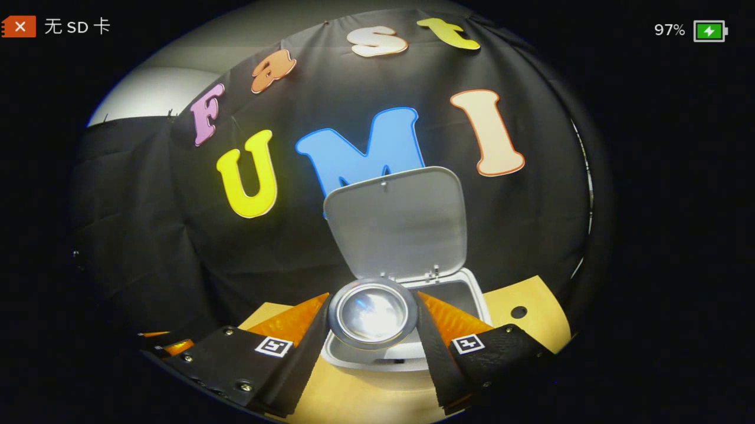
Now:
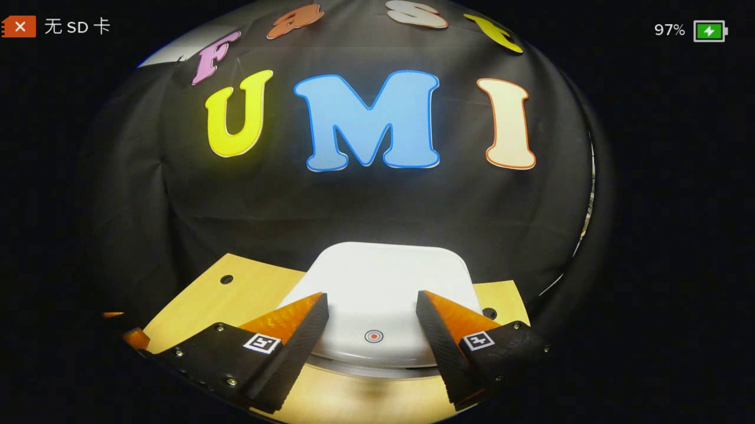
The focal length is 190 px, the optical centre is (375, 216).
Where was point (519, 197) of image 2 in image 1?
[520, 198]
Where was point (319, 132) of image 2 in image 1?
[328, 185]
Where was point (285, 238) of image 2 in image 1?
[318, 281]
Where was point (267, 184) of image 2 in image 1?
[292, 235]
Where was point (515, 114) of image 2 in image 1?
[492, 121]
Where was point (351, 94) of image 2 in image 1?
[346, 145]
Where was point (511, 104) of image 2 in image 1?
[486, 112]
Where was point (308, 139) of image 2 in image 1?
[320, 192]
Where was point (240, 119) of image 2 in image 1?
[255, 182]
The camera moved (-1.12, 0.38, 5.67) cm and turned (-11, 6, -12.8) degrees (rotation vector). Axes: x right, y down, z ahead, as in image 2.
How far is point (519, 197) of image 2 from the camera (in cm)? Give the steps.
Same point in image 1: (520, 198)
Lens distortion: too large to triangulate
Depth ≈ 43.3 cm
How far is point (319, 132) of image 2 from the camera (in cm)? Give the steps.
Same point in image 1: (328, 185)
Lens distortion: too large to triangulate
Depth ≈ 39.6 cm
